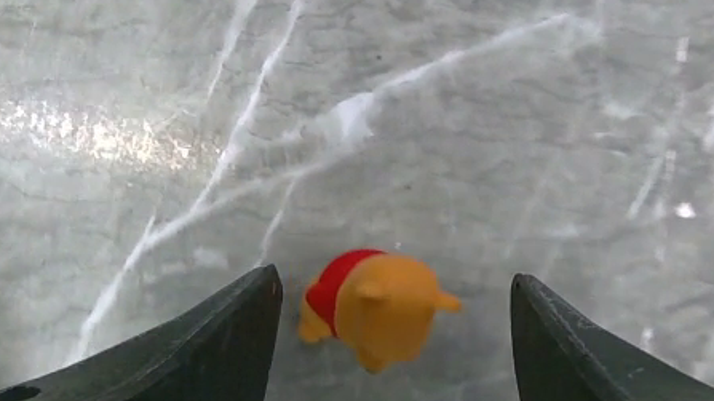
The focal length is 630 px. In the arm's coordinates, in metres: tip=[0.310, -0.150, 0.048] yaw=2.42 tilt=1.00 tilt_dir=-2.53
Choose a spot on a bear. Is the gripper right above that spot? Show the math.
Bear: at (372, 307)
Going straight down, the gripper lands at: (393, 286)
Error right in the image ~ -0.008 m
Error up in the image ~ -0.004 m
Image right, in the arm's axes = (cos(yaw), sin(yaw)) = (cos(2.42), sin(2.42)) = (-0.751, 0.661)
Image up, in the arm's axes = (-sin(yaw), cos(yaw)) = (-0.661, -0.751)
Move = error right * image right + error up * image up = -0.008 * (-0.751, 0.661) + (-0.004) * (-0.661, -0.751) = (0.009, -0.002) m
Target = tip + move = (0.310, -0.150) + (0.009, -0.002) = (0.319, -0.152) m
Distance to move = sqrt(0.009**2 + (-0.002)**2) = 0.009 m
Lined up (within 0.02 m)? 0.009 < 0.02, so yes
